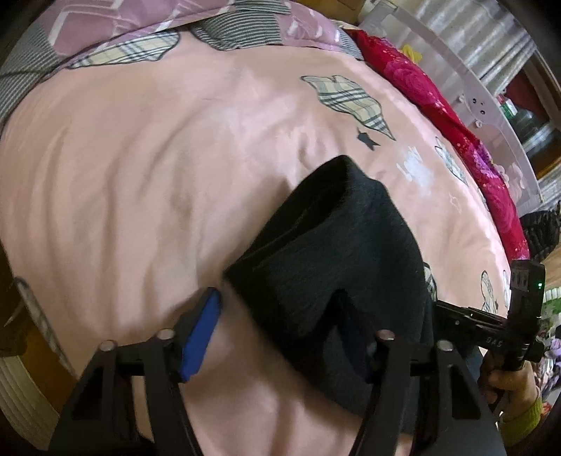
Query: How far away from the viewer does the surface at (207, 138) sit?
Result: 0.168 metres.
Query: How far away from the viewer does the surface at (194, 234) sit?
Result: 0.136 metres.
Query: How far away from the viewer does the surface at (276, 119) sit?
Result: 0.219 metres.
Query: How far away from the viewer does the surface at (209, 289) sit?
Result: 0.115 metres.
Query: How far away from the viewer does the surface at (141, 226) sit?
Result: 0.116 metres.
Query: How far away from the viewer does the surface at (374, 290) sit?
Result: 0.126 metres.
